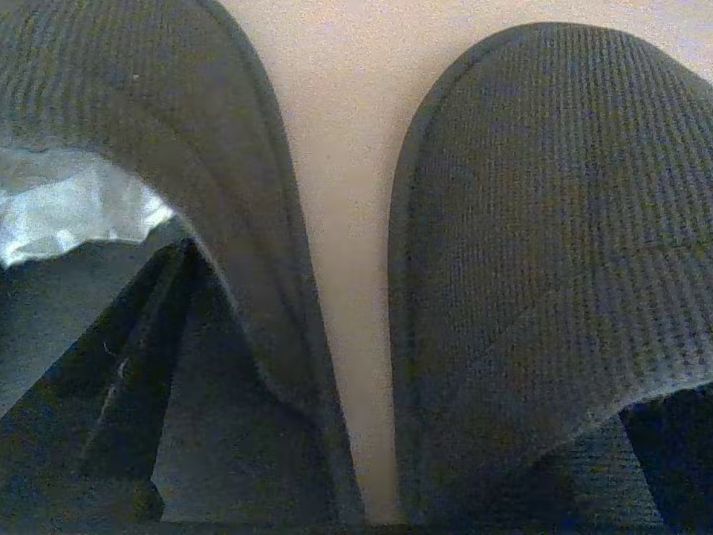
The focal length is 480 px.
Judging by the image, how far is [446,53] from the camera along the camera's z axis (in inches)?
6.29

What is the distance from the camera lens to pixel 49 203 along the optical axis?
0.117m

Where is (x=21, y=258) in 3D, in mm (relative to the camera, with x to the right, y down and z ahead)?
(-84, -2, 118)

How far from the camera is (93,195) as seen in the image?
12.2cm

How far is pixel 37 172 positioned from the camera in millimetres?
116

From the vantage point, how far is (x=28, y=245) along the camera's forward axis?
11.6 cm

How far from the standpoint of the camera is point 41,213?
0.383 feet

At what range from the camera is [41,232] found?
0.117 metres

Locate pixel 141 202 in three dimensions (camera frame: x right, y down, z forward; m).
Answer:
(-0.058, -0.018, 0.129)

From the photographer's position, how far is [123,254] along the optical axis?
0.418ft

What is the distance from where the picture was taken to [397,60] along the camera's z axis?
0.158 m
